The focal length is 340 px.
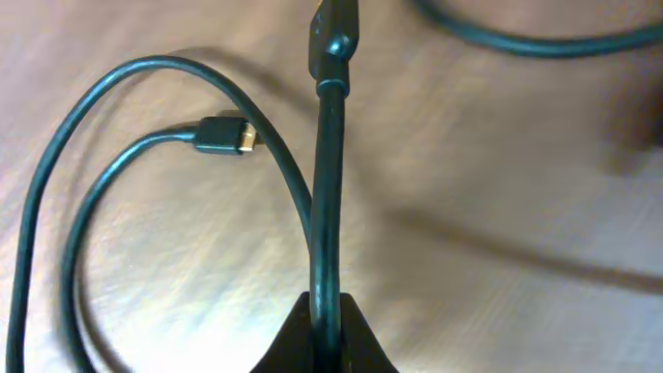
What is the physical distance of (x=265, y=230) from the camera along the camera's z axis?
0.453ft

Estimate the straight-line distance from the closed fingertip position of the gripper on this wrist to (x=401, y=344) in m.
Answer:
0.036

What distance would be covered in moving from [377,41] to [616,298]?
0.118 m

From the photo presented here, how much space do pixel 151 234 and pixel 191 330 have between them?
0.047 m

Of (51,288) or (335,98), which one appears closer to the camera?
(335,98)

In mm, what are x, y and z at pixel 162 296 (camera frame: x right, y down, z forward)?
(-73, 49, 147)

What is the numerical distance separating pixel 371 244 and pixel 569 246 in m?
0.062

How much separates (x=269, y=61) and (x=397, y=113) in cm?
6.2

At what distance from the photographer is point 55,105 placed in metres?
0.186

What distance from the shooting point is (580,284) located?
101mm

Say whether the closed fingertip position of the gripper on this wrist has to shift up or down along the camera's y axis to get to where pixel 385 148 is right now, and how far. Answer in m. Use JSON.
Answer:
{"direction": "up", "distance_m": 0.049}

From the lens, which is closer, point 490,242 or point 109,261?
point 490,242

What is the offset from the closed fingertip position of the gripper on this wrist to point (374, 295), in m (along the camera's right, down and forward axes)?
(0.017, 0.004, 0.023)

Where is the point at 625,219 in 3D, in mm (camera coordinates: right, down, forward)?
(90, 10, 101)

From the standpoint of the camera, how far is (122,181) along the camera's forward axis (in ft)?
0.534

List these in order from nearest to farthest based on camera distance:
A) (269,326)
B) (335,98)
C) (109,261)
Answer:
(335,98)
(269,326)
(109,261)

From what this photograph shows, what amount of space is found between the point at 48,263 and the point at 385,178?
0.572 ft

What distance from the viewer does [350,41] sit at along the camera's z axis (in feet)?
0.316

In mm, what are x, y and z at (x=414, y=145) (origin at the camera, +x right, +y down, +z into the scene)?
(32, -15, 123)

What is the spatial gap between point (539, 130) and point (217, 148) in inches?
4.89

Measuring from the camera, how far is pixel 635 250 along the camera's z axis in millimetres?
99

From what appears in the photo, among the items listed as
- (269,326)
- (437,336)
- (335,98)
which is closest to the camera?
(335,98)

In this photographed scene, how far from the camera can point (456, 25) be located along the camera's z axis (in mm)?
126

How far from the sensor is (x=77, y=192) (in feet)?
0.560

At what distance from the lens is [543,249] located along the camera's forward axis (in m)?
0.105

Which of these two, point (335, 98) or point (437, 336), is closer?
point (335, 98)

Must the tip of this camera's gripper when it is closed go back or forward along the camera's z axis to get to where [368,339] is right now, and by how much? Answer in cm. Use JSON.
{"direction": "back", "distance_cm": 2.9}
